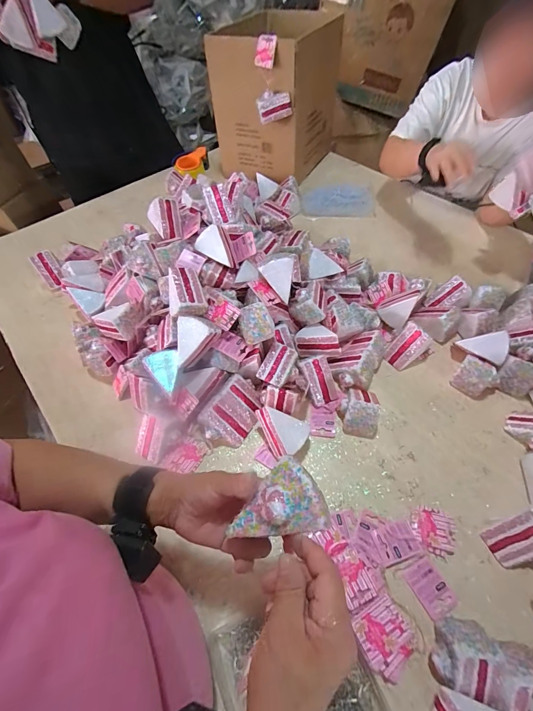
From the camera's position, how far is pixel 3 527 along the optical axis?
23.1 cm

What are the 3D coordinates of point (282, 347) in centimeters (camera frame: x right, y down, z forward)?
(3.1, -1.5, 61.4)

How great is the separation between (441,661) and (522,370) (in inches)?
18.54

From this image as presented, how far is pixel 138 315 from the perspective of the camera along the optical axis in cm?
64.8

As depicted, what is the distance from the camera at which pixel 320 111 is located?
105.7cm

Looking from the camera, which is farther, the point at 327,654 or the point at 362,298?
the point at 362,298

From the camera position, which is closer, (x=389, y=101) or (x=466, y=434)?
(x=466, y=434)

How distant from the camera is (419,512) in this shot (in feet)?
1.626

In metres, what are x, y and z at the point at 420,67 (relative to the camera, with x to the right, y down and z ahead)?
(0.901, -1.676, 1.871)

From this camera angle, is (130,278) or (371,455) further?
(130,278)

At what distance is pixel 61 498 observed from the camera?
1.032 ft

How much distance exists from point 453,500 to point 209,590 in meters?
0.397

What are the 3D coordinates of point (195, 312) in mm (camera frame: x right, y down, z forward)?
(-128, -78, 580)

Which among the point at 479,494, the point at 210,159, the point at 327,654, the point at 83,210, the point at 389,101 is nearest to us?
the point at 327,654

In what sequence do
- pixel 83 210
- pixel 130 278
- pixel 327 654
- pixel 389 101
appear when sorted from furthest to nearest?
pixel 389 101
pixel 83 210
pixel 130 278
pixel 327 654

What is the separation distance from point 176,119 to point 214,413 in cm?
255.8

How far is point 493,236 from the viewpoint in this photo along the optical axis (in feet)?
2.913

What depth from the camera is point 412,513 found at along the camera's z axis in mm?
496

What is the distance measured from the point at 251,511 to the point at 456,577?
368mm

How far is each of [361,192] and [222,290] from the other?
66.5cm

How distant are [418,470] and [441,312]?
0.326 metres

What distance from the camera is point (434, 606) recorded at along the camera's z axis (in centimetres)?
43.2

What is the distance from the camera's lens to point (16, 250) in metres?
0.952
